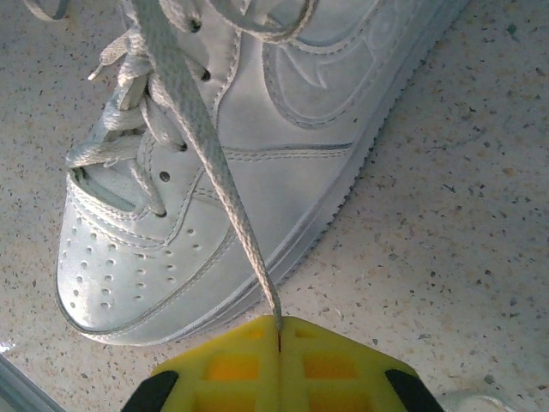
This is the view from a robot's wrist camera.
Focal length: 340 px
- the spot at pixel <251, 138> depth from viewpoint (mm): 110
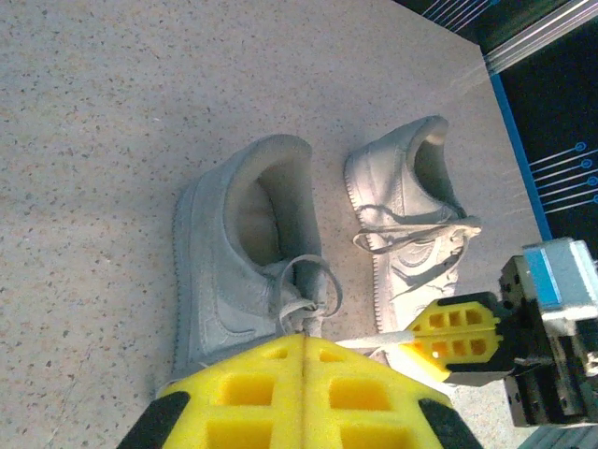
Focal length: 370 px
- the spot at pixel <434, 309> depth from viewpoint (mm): 252
